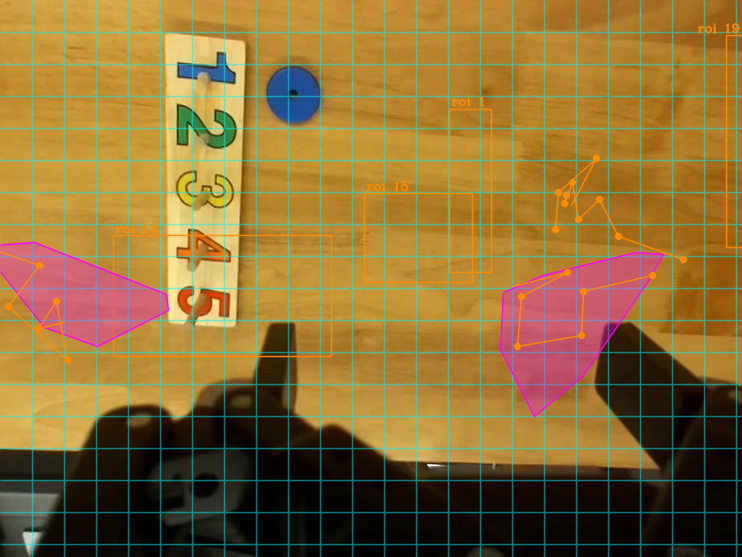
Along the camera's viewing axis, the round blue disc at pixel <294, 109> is 41.2 centimetres out.
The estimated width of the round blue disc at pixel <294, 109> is 3.9 centimetres.
